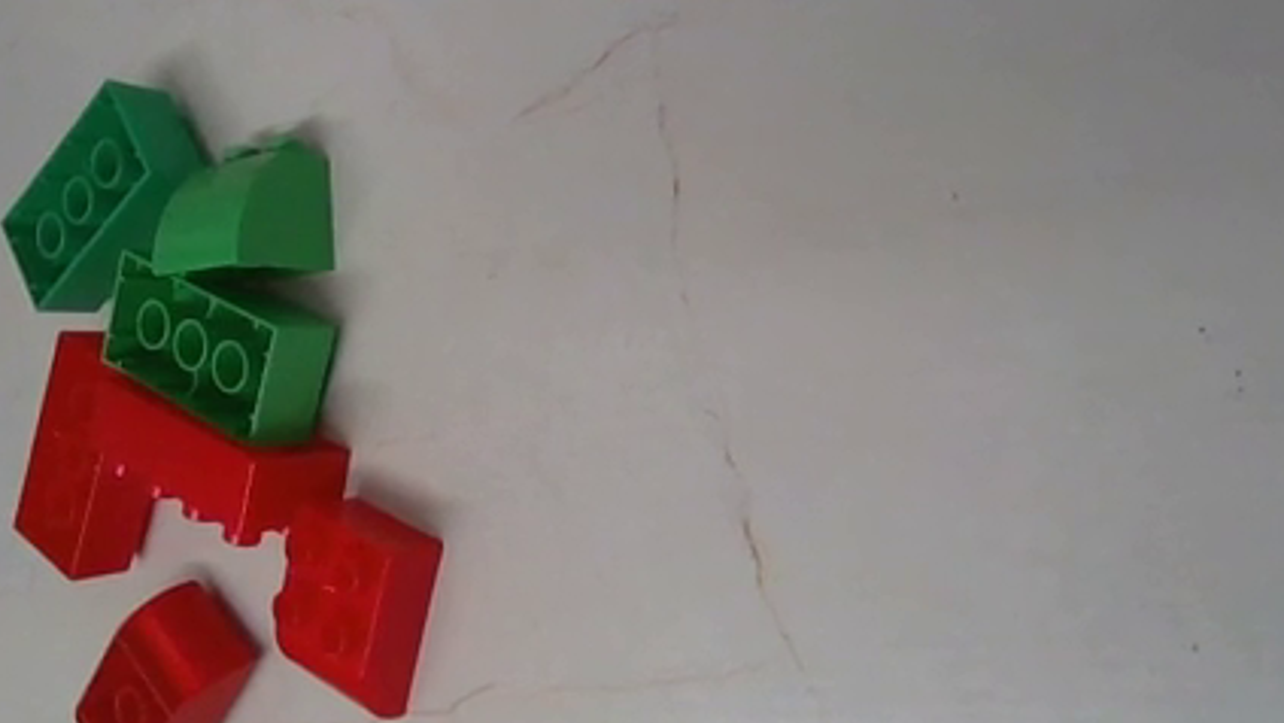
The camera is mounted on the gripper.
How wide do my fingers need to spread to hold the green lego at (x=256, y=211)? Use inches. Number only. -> 1.5
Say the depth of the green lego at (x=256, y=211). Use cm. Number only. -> 28.3
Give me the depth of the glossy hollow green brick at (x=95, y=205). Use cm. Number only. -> 32.0
